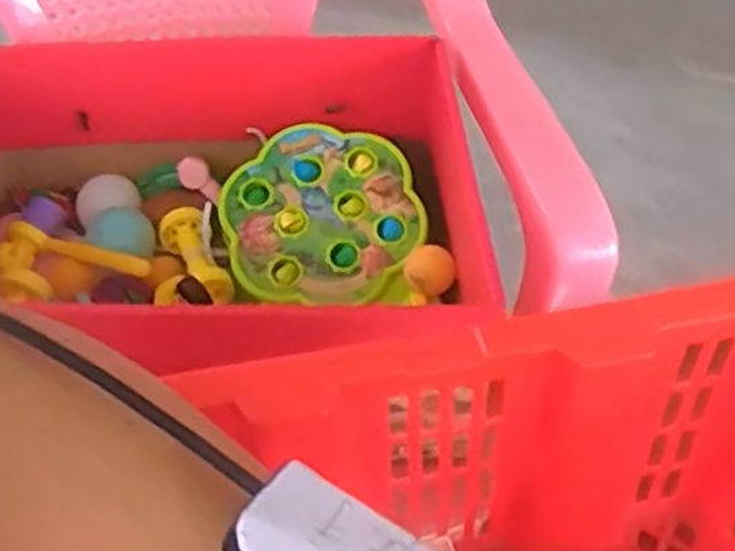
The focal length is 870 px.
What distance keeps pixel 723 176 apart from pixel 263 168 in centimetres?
107.8

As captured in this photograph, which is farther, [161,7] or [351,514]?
[161,7]

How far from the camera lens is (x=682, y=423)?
0.427m

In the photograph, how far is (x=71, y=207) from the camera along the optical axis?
2.573ft

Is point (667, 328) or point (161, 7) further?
point (161, 7)

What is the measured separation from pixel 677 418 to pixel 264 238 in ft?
1.199

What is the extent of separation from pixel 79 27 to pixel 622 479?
560 mm

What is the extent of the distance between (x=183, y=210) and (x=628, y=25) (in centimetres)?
120.5

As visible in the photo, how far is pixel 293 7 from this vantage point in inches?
30.16

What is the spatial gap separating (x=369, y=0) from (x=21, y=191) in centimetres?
103.5

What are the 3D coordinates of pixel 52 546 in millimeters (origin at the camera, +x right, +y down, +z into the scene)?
(-102, 87, 281)

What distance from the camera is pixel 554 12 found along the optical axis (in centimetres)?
167.1

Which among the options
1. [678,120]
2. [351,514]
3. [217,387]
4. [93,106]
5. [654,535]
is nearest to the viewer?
[351,514]

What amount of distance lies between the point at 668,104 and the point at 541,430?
3.957ft

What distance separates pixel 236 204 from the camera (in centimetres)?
70.3

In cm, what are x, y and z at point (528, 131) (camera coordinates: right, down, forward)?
(11.6, -10.6, 63.4)

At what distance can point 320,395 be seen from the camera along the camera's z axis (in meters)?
0.347

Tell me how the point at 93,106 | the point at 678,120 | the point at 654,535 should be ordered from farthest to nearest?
the point at 678,120, the point at 93,106, the point at 654,535

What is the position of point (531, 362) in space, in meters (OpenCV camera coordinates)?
(0.066, 0.035, 0.361)

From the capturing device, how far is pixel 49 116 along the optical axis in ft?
2.312

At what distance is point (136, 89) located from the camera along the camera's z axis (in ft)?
2.312

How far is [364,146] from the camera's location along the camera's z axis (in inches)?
28.28
